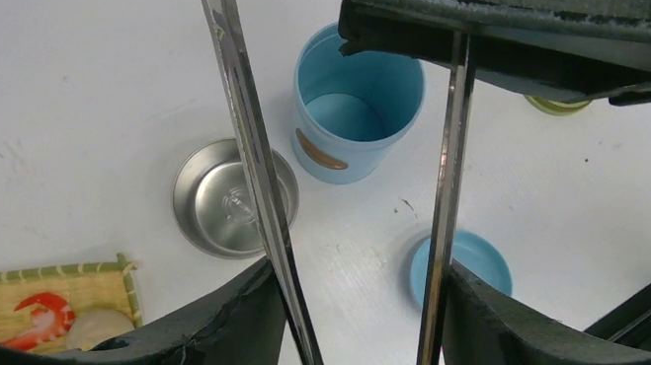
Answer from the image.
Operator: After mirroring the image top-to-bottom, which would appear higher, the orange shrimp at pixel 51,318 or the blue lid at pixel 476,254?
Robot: the orange shrimp
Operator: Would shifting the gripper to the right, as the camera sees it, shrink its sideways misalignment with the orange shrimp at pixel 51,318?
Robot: no
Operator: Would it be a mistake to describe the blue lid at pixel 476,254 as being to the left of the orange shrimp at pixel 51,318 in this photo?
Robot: yes
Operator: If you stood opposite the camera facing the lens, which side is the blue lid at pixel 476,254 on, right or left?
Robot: left
